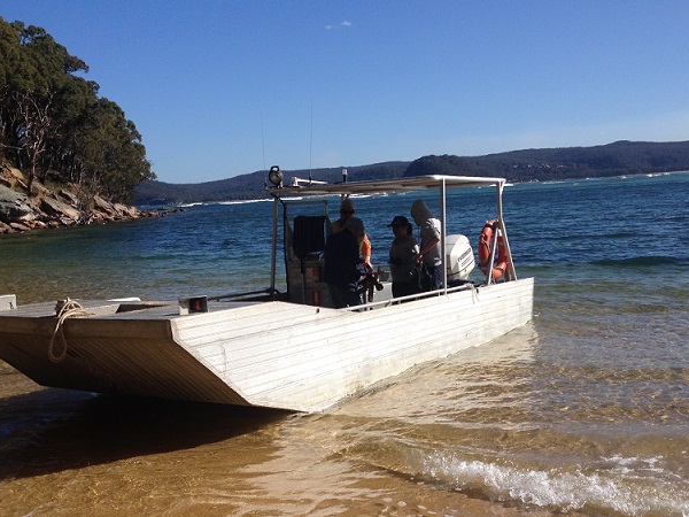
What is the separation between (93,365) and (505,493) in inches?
145

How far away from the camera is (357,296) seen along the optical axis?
8586 mm

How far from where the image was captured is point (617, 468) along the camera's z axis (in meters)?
5.84

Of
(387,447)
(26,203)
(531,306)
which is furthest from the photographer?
(26,203)

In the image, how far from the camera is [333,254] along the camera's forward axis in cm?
855

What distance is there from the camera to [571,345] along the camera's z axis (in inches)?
415

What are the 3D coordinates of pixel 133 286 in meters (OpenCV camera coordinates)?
(-5.54, 0.74, 19.27)

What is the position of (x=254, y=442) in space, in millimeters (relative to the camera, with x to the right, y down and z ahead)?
(-796, 1626, 6499)

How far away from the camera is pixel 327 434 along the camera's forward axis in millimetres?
6670

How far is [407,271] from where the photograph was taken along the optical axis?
986cm

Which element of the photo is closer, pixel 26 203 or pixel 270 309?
pixel 270 309

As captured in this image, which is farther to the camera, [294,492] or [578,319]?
[578,319]

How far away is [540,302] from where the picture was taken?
581 inches

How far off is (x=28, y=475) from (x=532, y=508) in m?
3.85

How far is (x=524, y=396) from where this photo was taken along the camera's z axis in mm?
7860

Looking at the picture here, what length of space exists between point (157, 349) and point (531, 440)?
329 cm

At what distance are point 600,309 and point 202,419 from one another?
29.1 feet

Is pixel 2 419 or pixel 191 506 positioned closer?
pixel 191 506

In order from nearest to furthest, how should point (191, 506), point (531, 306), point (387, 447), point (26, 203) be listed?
point (191, 506)
point (387, 447)
point (531, 306)
point (26, 203)

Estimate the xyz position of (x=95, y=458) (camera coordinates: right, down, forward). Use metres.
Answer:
(-2.10, 1.69, 6.17)

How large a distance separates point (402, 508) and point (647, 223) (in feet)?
118

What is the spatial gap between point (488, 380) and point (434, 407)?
1.30m

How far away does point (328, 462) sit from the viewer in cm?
600
